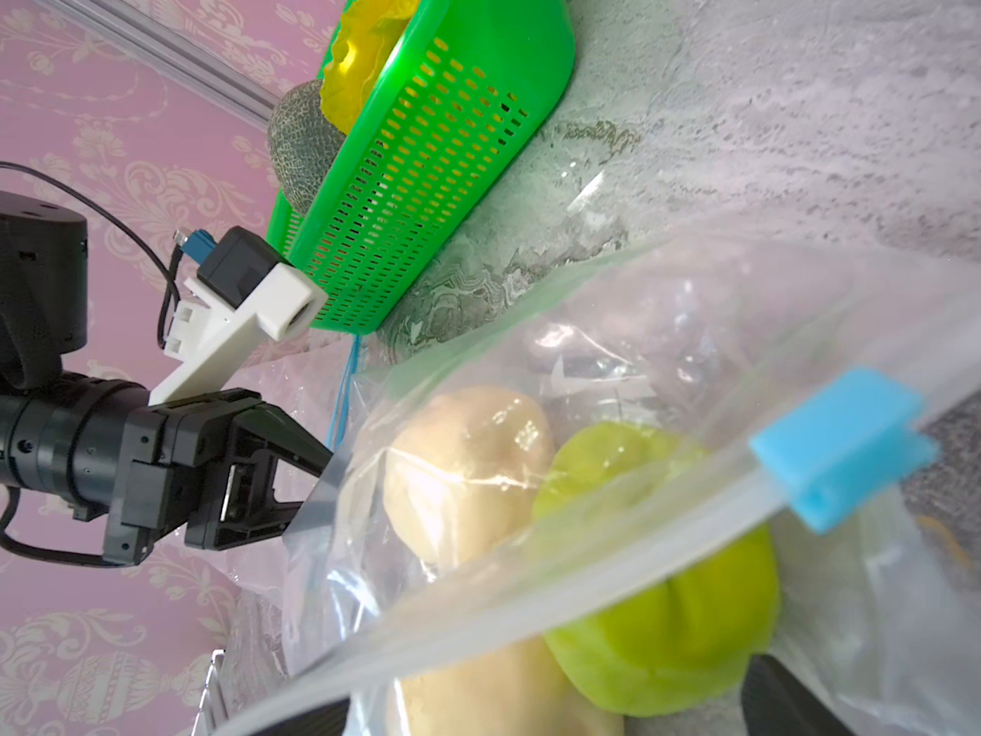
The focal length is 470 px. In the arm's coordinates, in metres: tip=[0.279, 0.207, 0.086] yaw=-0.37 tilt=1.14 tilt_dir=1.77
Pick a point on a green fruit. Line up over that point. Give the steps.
Green fruit: at (660, 620)
Going straight down, the gripper lands at: (629, 678)
Error right in the picture ≈ 0.008 m
Error up in the picture ≈ 0.012 m
Picture right, in the arm's axes = (cos(yaw), sin(yaw)) = (cos(-0.37), sin(-0.37)) = (0.932, -0.362)
Picture up, in the arm's axes = (-sin(yaw), cos(yaw)) = (0.362, 0.932)
Move = error right × picture right + error up × picture up = 0.008 × (0.932, -0.362) + 0.012 × (0.362, 0.932) = (0.012, 0.008) m
Target = tip + move = (0.279, 0.207) + (0.012, 0.008) = (0.291, 0.215) m
Length of the move = √(0.012² + 0.008²) = 0.014 m
Lined up before the move (within 0.02 m)? 0.014 < 0.02, so yes
